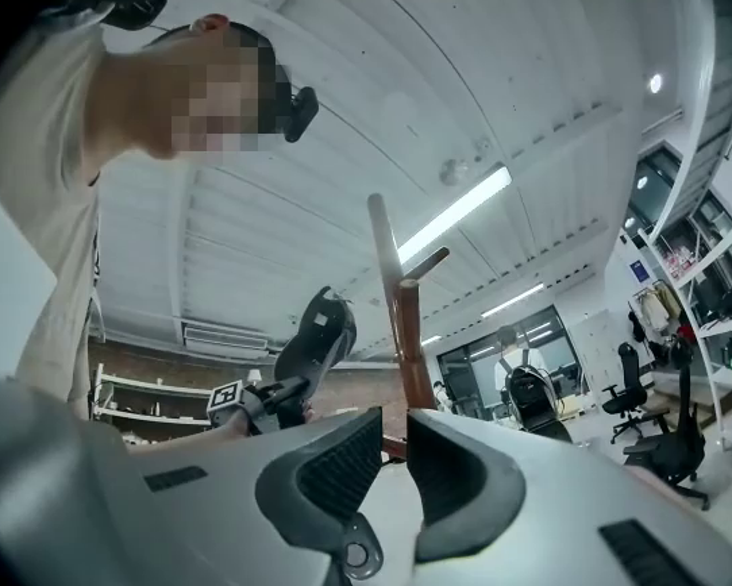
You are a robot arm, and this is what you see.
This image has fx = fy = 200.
Query: Depth comparison between point (535, 226) and the cap at (318, 338): which is farther?
Result: point (535, 226)
Query: the camera and point (334, 131) less than 2.9 metres apart? Write 1 for yes and 0 for no.
Result: 1
Query: What is the depth value of point (207, 320)?
Result: 2.80 metres
Query: Is point (235, 253) further back in the scene than point (319, 192)? Write 1 for yes and 0 for no.
Result: 1
Query: Looking at this photo, is point (488, 137) farther from the camera than point (357, 388)? Write 1 for yes and 0 for no.
Result: 0
